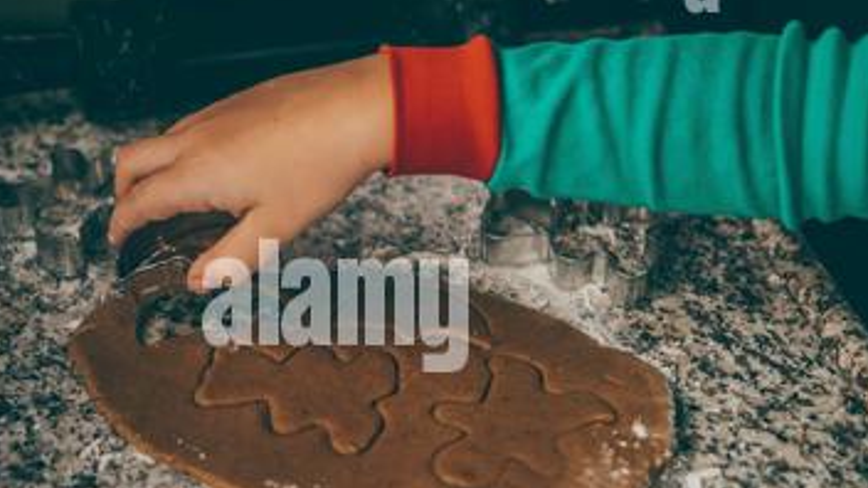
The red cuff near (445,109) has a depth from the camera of 0.771 m.
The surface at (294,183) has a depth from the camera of 0.768 m.
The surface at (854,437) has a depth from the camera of 0.773 m.
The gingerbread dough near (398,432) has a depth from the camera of 0.757 m.
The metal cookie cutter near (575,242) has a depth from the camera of 0.848 m.
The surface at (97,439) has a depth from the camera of 0.771 m.
